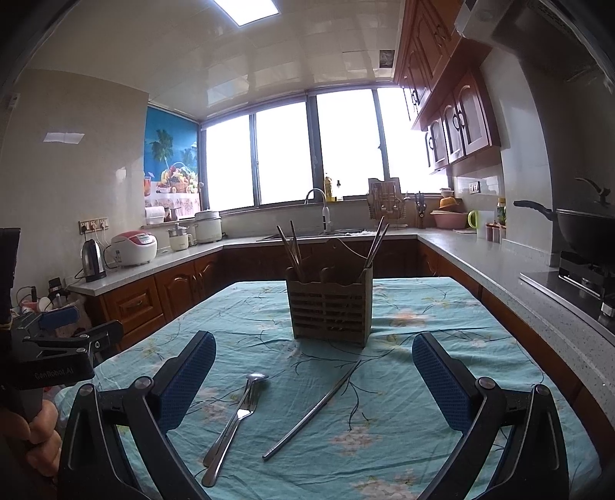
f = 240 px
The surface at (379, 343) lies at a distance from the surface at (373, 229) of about 1.68 meters.
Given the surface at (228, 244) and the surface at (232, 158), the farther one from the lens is the surface at (232, 158).
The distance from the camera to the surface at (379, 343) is 0.40 meters.
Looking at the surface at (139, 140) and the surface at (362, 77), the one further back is the surface at (362, 77).
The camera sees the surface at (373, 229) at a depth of 1.96 meters.
